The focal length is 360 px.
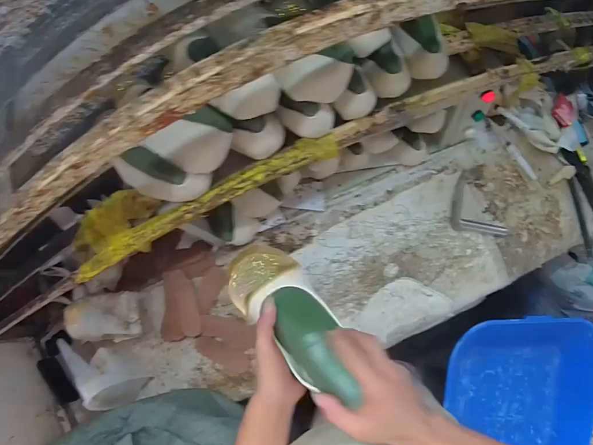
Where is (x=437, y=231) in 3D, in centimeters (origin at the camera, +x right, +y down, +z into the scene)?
(30.3, 1.1, 72.4)

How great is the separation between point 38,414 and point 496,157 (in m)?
1.312

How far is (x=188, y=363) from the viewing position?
754 mm

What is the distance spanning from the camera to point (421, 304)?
0.698m

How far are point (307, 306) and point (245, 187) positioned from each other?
0.197 m

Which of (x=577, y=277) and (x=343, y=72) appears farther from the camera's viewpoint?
(x=577, y=277)

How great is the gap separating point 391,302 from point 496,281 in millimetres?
249

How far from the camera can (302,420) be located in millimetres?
568

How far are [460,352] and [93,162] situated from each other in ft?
2.870

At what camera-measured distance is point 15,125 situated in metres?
0.344

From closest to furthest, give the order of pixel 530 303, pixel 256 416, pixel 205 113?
pixel 256 416
pixel 205 113
pixel 530 303

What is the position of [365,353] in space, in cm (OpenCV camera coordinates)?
(7.6, 13.8, 35.6)

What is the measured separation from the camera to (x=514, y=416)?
2.537 ft

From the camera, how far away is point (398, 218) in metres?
0.758

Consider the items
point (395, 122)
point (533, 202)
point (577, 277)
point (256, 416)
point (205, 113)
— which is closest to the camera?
point (256, 416)

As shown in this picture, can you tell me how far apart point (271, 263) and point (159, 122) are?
0.849 feet

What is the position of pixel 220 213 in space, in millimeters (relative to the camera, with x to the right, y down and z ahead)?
(-154, -21, 714)

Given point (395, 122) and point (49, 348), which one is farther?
point (49, 348)

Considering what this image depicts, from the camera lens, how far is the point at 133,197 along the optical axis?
0.542 meters

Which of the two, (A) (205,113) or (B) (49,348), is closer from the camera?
(A) (205,113)

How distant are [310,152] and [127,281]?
1.972 ft

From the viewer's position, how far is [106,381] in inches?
24.18

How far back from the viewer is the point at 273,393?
39.4cm
